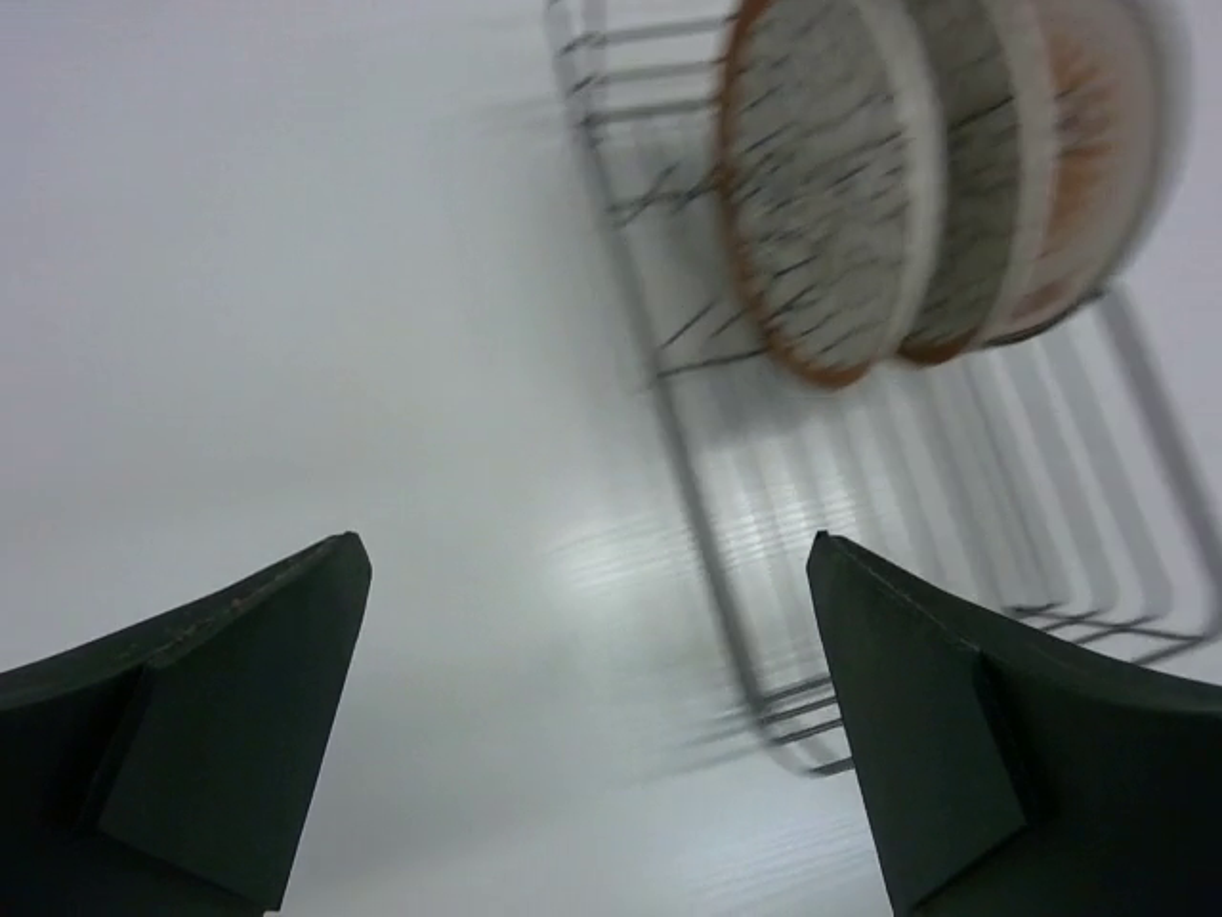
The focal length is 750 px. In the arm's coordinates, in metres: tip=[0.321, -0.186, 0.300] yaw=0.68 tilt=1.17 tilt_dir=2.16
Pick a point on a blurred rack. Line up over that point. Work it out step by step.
Blurred rack: at (751, 669)
Where the gripper would land: (502, 638)
Error right in the picture ≈ 0.142 m
Error up in the picture ≈ -0.018 m
Picture right, in the arm's axes = (cos(yaw), sin(yaw)) = (cos(0.68), sin(0.68)) = (0.778, 0.629)
Picture up, in the arm's axes = (-sin(yaw), cos(yaw)) = (-0.629, 0.778)
Move = error right · picture right + error up · picture up = 0.142 · (0.778, 0.629) + (-0.018) · (-0.629, 0.778) = (0.122, 0.075) m
Target = tip + move = (0.321, -0.186) + (0.122, 0.075) = (0.443, -0.111) m
Distance to move = √(0.122² + 0.075²) = 0.143 m
Already lined up (within 0.02 m)? 0.143 ≥ 0.02, so no
